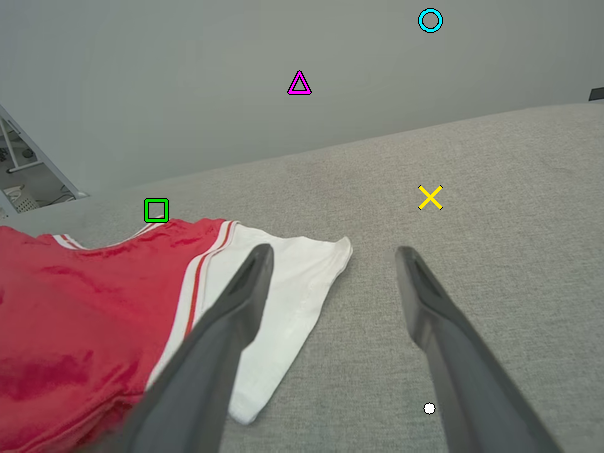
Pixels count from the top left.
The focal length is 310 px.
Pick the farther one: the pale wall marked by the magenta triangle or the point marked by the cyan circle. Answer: The pale wall marked by the magenta triangle.
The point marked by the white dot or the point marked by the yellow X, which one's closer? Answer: The point marked by the white dot.
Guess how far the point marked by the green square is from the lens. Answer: 0.376 m.
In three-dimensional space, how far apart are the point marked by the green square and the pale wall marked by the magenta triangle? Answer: 0.324 m.
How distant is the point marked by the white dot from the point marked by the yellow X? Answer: 0.168 m.
